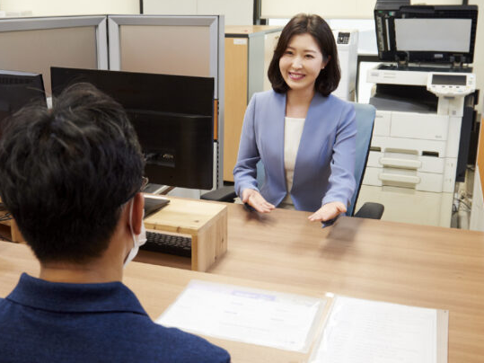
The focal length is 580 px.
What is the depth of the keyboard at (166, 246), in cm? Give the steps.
Opposite edges: (140, 247), (191, 255)
Real size ~ 14.4 cm
Size in the image = sqrt((191 - 140)**2 + (255 - 247)**2) = 52 px
Distance from the camera = focal length * real size / size in the image = 580 * 14.4 / 52 = 160.6 cm
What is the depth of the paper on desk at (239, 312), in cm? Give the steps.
Opposite edges: (168, 306), (314, 330)
Real size ~ 30.2 cm
Size in the image = sqrt((314 - 168)**2 + (330 - 306)**2) = 148 px
Distance from the camera = focal length * real size / size in the image = 580 * 30.2 / 148 = 118.4 cm
